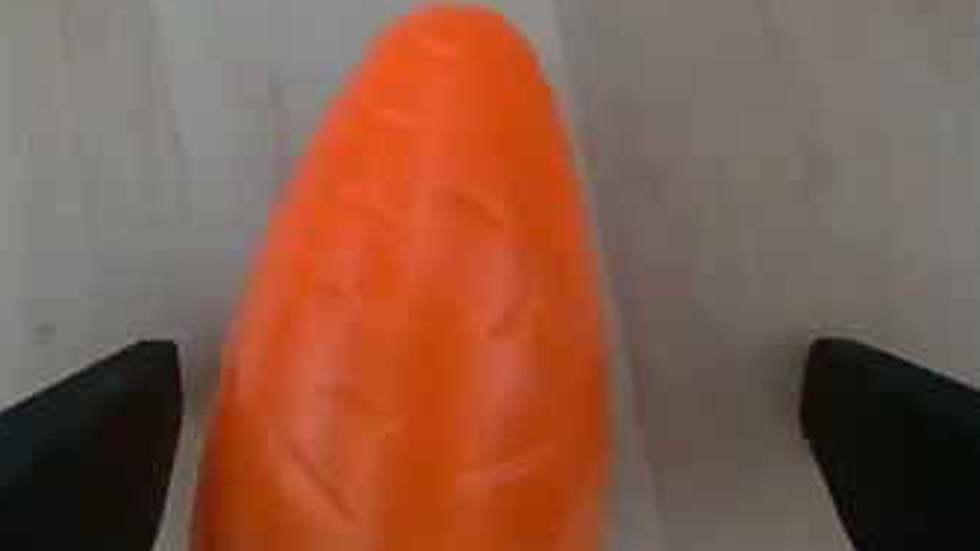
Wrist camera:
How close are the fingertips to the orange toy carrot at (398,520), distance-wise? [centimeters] about 3.2 centimeters
